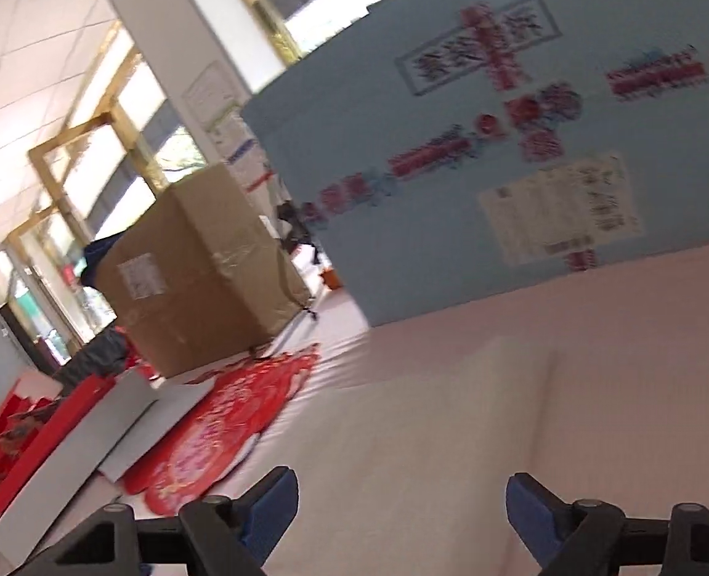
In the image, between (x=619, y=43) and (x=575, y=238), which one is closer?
(x=619, y=43)

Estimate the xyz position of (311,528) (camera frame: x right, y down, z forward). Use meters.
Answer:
(-0.031, 0.153, 0.267)

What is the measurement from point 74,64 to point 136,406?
297.6 centimetres

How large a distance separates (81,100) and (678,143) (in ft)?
12.305

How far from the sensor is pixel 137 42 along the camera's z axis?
197.2cm

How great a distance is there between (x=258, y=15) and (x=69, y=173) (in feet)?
8.013

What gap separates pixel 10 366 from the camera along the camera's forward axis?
5.215 metres

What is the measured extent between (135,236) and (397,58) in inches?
21.62

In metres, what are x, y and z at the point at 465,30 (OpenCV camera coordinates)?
(0.079, -0.204, 0.312)

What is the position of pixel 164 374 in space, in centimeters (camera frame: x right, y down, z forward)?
(-40.9, 16.9, 91.8)

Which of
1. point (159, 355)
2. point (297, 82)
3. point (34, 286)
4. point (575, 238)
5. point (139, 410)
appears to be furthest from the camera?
point (34, 286)

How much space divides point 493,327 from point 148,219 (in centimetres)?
55.6

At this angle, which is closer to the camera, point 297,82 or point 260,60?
point 297,82

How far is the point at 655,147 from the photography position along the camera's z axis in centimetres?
28.2

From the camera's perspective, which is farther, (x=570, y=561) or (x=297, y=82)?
(x=297, y=82)

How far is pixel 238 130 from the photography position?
2.033 meters

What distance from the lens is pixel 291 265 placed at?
0.756 metres

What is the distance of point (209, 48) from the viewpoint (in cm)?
185.4

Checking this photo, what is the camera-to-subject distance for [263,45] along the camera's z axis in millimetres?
2039

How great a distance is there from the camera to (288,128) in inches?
16.95

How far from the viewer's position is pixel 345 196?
440mm

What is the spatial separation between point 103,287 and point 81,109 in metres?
2.969

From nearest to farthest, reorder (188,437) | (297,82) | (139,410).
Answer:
(297,82)
(188,437)
(139,410)
